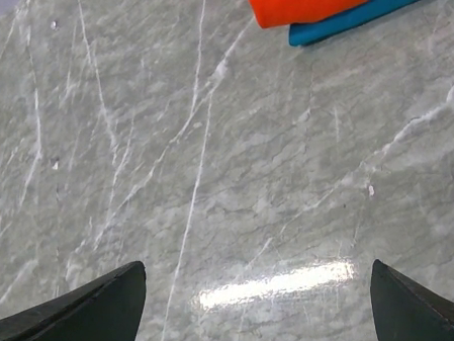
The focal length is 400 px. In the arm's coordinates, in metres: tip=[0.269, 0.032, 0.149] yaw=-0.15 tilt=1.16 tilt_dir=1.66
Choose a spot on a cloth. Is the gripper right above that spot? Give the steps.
Cloth: pixel (368, 11)
Where the gripper would land: (363, 290)
Error right in the picture ≈ 0.019 m
Error up in the picture ≈ 0.201 m
Picture right, in the arm's axes = (cos(yaw), sin(yaw)) = (cos(-0.15), sin(-0.15)) = (0.989, -0.149)
Picture up, in the arm's axes = (-sin(yaw), cos(yaw)) = (0.149, 0.989)
Move = error right × picture right + error up × picture up = 0.019 × (0.989, -0.149) + 0.201 × (0.149, 0.989) = (0.049, 0.196) m
Goal = tip + move = (0.269, 0.032) + (0.049, 0.196) = (0.318, 0.228) m
Length of the move = √(0.049² + 0.196²) = 0.202 m
Lined up (within 0.02 m)? 0.202 ≥ 0.02, so no
